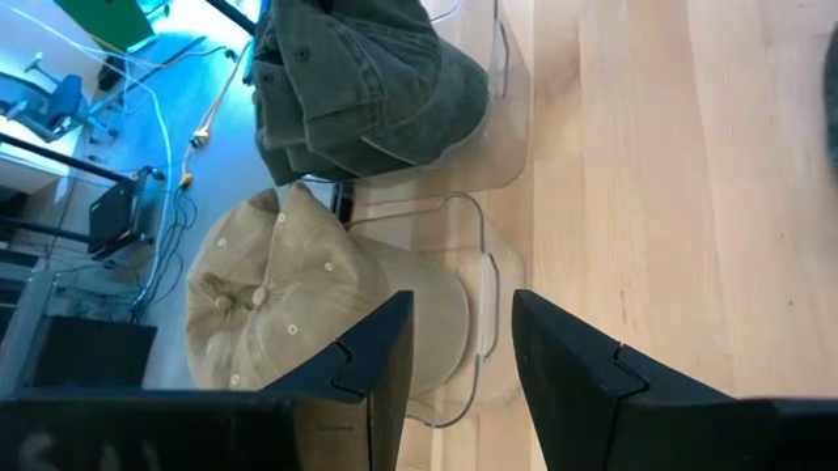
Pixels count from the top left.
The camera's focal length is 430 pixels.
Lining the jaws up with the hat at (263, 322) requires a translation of 142 millimetres left and 128 millimetres down.
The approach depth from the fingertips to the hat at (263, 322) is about 207 millimetres.
